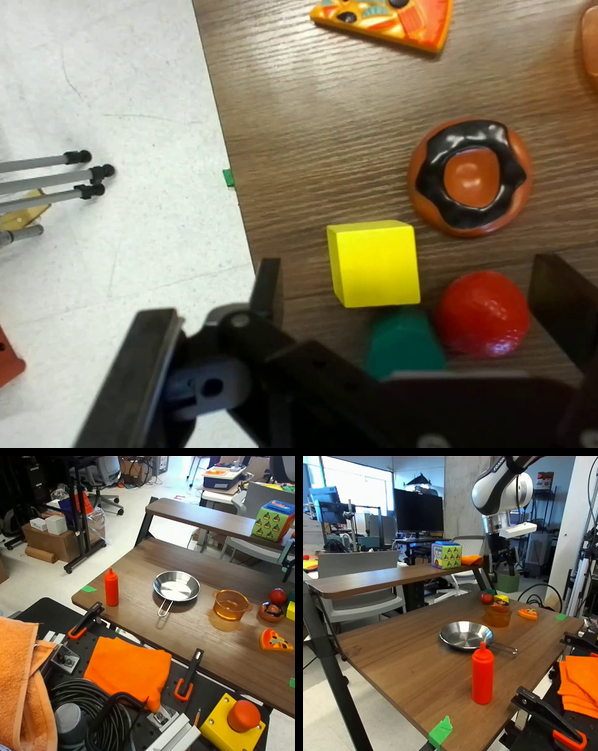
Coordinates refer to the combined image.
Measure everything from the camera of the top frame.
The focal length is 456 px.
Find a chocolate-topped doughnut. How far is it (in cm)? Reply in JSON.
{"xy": [470, 177], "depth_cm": 22.0}
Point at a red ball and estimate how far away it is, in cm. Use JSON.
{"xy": [484, 314], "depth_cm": 21.7}
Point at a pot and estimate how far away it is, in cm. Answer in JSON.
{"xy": [596, 47], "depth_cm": 19.0}
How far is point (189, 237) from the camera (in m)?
1.029
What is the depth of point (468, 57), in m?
0.234
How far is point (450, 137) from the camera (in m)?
0.217
